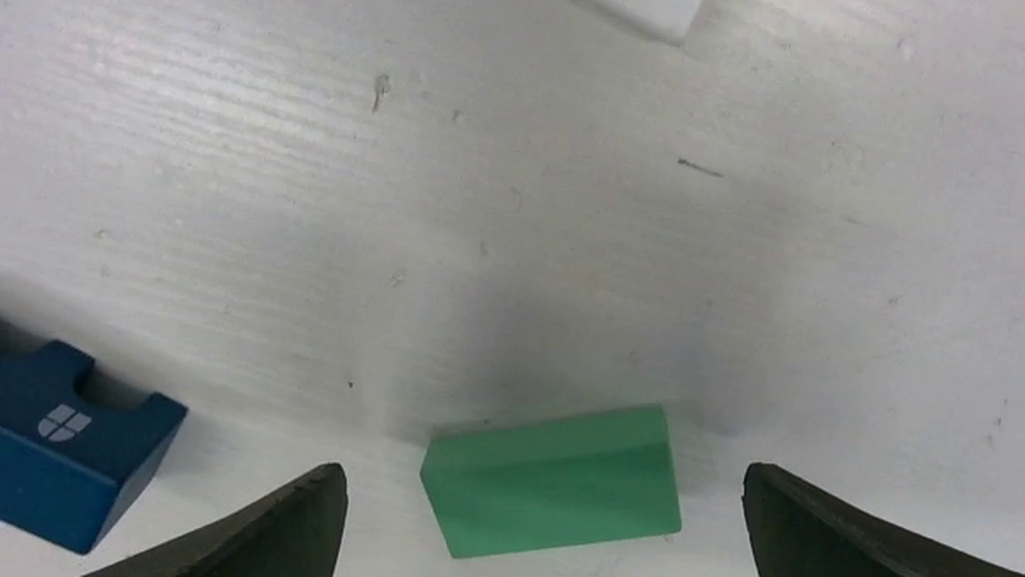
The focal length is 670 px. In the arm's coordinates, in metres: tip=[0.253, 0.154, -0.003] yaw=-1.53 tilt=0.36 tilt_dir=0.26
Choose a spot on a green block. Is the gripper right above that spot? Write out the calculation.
Green block: pixel (552, 479)
Where the gripper would land: (549, 461)
Error right in the picture ≈ 0.001 m
Error up in the picture ≈ -0.004 m
Picture right, in the arm's axes = (cos(yaw), sin(yaw)) = (cos(-1.53), sin(-1.53)) = (0.041, -0.999)
Picture up, in the arm's axes = (-sin(yaw), cos(yaw)) = (0.999, 0.041)
Move = error right · picture right + error up · picture up = 0.001 · (0.041, -0.999) + (-0.004) · (0.999, 0.041) = (-0.004, -0.001) m
Target = tip + move = (0.253, 0.154) + (-0.004, -0.001) = (0.249, 0.153) m
Distance to move = √((-0.004)² + (-0.001)²) = 0.004 m
Lined up (within 0.02 m)? 0.004 < 0.02, so yes
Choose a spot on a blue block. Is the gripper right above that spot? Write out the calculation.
Blue block: pixel (76, 461)
Where the gripper would land: (549, 461)
Error right in the picture ≈ -0.099 m
Error up in the picture ≈ 0.006 m
Picture right, in the arm's axes = (cos(yaw), sin(yaw)) = (cos(-1.53), sin(-1.53)) = (0.041, -0.999)
Picture up, in the arm's axes = (-sin(yaw), cos(yaw)) = (0.999, 0.041)
Move = error right · picture right + error up · picture up = -0.099 · (0.041, -0.999) + 0.006 · (0.999, 0.041) = (0.002, 0.099) m
Target = tip + move = (0.253, 0.154) + (0.002, 0.099) = (0.255, 0.253) m
Distance to move = √(0.002² + 0.099²) = 0.099 m
Lined up (within 0.02 m)? 0.099 ≥ 0.02, so no
